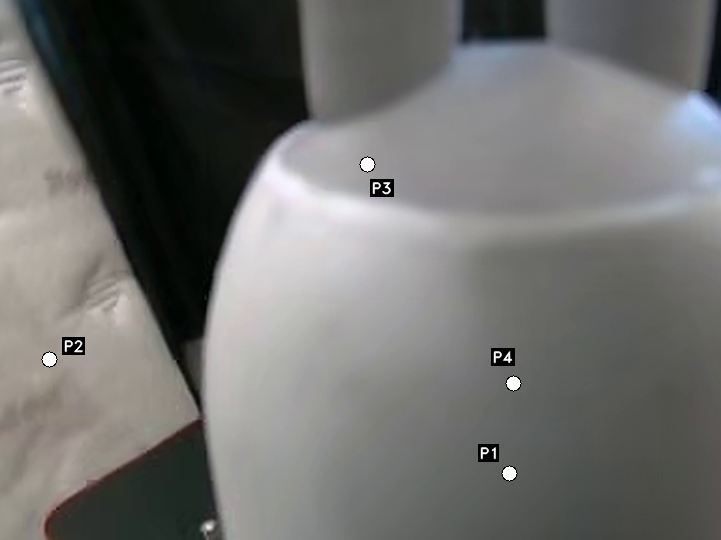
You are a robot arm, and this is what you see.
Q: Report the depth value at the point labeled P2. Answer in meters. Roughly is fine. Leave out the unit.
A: 0.75
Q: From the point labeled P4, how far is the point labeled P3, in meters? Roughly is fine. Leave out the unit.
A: 0.05
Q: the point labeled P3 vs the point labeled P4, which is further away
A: point labeled P3
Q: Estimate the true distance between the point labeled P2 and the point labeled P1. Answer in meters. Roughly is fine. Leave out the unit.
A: 0.77
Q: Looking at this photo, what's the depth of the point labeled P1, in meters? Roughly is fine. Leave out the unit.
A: 0.07
